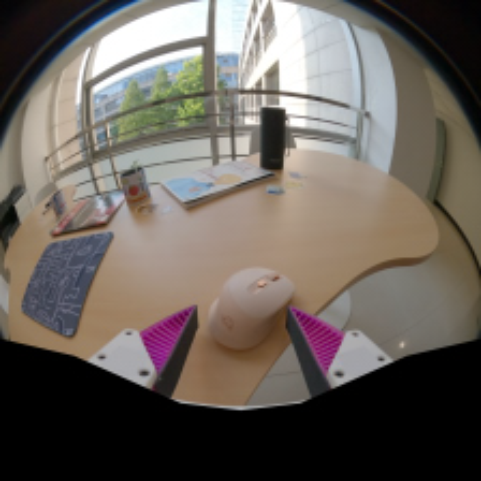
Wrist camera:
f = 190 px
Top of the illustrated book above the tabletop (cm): 1.5
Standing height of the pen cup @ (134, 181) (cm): 8.8
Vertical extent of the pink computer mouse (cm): 4.4
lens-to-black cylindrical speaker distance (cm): 49.3
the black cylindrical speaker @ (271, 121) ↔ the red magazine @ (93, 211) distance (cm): 60.7
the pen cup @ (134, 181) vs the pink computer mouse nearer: pink computer mouse
